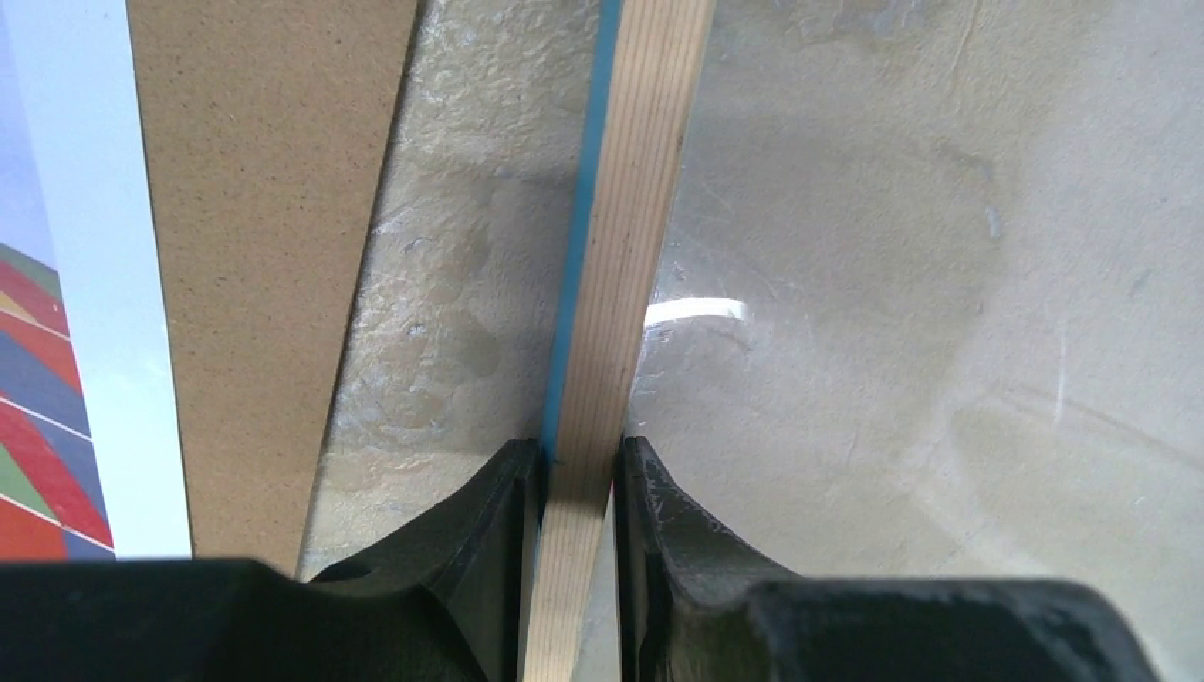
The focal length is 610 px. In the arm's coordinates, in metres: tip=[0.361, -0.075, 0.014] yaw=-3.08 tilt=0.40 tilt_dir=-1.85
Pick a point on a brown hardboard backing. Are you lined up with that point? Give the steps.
Brown hardboard backing: at (269, 77)
Going straight down, the gripper lands at: (579, 450)
Gap right in the picture ≈ -0.053 m
Gap up in the picture ≈ 0.083 m
Picture right, in the arm's axes = (cos(yaw), sin(yaw)) = (cos(-3.08), sin(-3.08)) = (-0.998, -0.062)
Picture up, in the arm's axes = (-sin(yaw), cos(yaw)) = (0.062, -0.998)
Move = gap right × picture right + gap up × picture up = -0.053 × (-0.998, -0.062) + 0.083 × (0.062, -0.998) = (0.058, -0.080) m
New position = tip + move = (0.361, -0.075) + (0.058, -0.080) = (0.419, -0.155) m
Distance to move = √(0.058² + (-0.080)²) = 0.099 m
Lined up (within 0.02 m)? 0.099 ≥ 0.02, so no
